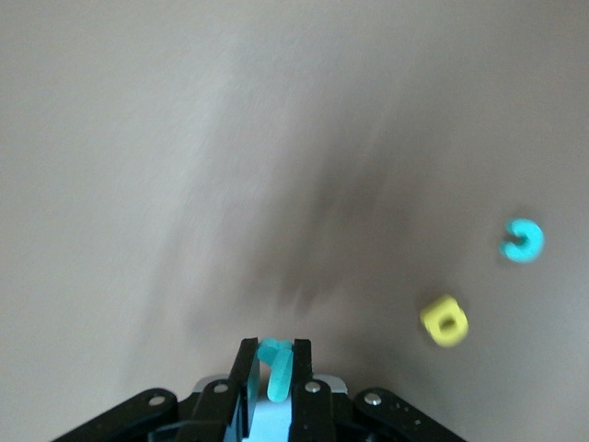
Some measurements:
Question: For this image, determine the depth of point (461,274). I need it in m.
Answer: About 0.224m

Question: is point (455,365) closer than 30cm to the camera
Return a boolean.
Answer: True

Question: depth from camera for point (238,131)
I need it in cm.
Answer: About 19.9cm

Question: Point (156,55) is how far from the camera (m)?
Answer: About 0.189m

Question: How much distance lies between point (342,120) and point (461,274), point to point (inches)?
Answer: About 4.8in

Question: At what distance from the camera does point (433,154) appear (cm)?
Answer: About 20.9cm

